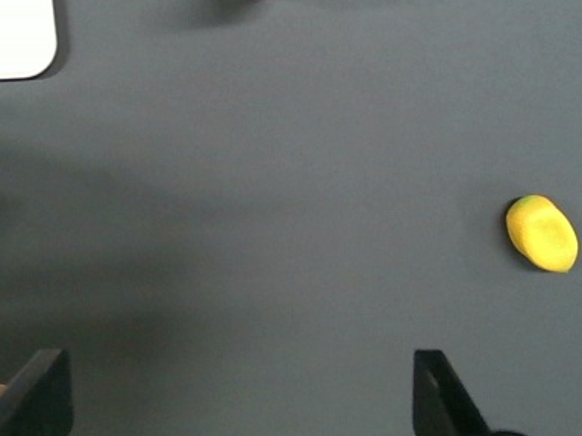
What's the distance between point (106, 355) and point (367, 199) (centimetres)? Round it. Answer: 32 cm
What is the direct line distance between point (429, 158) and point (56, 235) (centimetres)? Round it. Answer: 38 cm
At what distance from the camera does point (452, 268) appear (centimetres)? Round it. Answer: 62 cm
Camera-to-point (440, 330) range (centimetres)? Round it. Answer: 63 cm
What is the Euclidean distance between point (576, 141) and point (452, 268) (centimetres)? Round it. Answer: 18 cm
